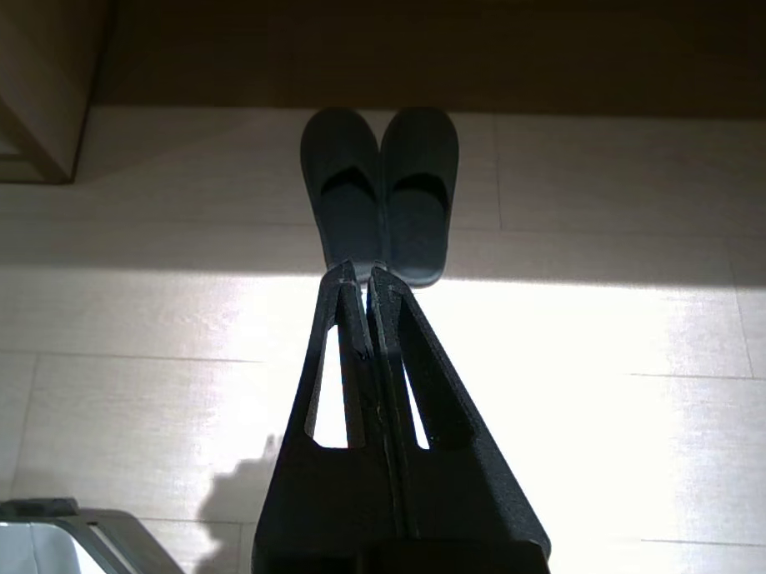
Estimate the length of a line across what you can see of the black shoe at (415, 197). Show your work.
True size ≈ 9.2 cm
Edge pixels: (383, 197), (453, 197)
Apparent size = 453 - 383 = 70 px
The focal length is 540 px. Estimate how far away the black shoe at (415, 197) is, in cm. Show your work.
Distance = focal length × true size / apparent size = 540 × 9.2 / 70 = 71.0 cm
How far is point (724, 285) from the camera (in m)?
0.706
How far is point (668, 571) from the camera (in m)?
0.606
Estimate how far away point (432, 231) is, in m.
0.724
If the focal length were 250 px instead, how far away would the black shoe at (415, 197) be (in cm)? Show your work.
Distance = focal length × true size / apparent size = 250 × 9.2 / 70 = 32.9 cm
